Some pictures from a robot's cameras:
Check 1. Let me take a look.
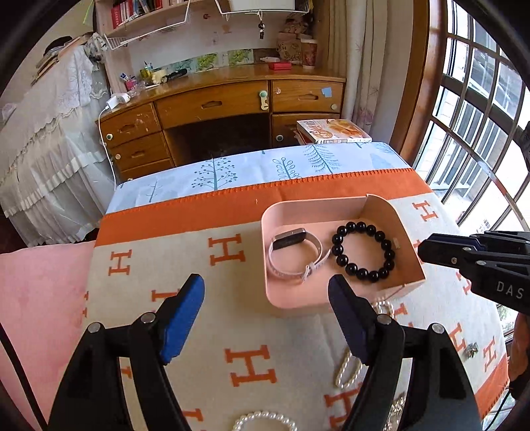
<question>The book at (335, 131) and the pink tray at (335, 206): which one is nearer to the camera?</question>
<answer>pink tray</answer>
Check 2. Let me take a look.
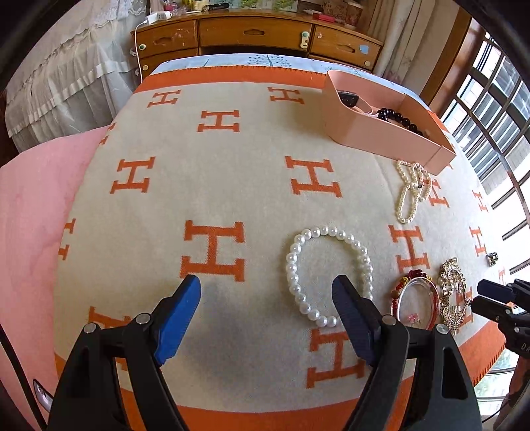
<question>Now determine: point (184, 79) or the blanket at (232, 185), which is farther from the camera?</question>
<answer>point (184, 79)</answer>
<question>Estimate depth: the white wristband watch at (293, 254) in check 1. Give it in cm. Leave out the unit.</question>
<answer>25.0</answer>
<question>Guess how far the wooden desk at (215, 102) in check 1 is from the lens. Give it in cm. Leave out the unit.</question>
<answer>72.7</answer>
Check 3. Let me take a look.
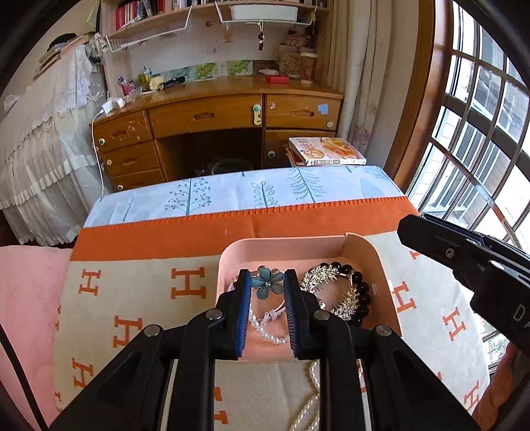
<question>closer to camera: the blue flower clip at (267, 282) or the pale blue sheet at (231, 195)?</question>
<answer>blue flower clip</answer>
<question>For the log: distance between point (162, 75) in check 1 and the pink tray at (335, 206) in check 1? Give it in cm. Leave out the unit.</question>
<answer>124.3</answer>
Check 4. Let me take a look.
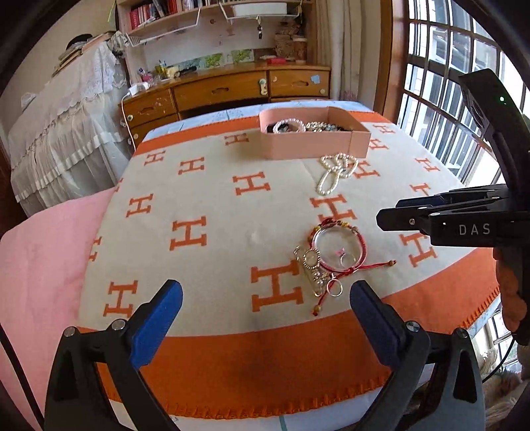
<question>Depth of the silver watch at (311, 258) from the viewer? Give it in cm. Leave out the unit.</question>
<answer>19.3</answer>
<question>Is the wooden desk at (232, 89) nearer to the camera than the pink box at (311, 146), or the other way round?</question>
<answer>pink box</answer>
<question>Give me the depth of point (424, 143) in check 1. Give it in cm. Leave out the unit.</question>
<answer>61.7</answer>
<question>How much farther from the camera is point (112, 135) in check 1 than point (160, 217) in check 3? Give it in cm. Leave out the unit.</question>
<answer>39.9</answer>
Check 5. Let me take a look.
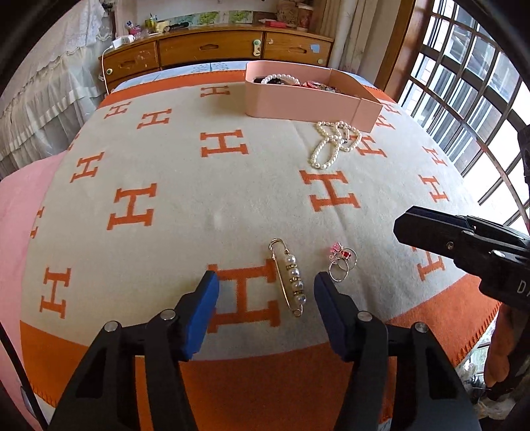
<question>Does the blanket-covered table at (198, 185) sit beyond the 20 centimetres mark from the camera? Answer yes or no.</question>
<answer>no</answer>
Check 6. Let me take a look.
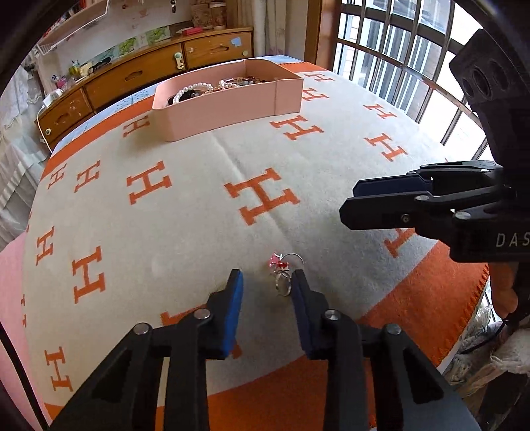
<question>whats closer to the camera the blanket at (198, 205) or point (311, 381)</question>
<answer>point (311, 381)</answer>
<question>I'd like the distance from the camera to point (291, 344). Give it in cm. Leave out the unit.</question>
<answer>10.8</answer>
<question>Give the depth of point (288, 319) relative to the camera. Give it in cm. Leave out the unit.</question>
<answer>11.5</answer>
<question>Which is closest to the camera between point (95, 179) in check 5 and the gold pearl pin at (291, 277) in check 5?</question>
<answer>gold pearl pin at (291, 277) in check 5</answer>
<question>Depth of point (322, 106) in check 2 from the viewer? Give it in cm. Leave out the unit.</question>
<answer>22.6</answer>
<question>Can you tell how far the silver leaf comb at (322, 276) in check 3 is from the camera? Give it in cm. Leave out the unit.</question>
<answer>22.0</answer>
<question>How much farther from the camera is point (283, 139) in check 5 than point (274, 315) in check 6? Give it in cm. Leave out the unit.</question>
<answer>8.6</answer>
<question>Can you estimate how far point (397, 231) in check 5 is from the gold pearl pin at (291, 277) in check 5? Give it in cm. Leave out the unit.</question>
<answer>7.4</answer>
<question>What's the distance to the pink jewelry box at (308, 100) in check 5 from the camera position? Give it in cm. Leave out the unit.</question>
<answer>20.3</answer>
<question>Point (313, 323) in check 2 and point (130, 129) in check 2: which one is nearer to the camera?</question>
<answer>point (313, 323) in check 2</answer>
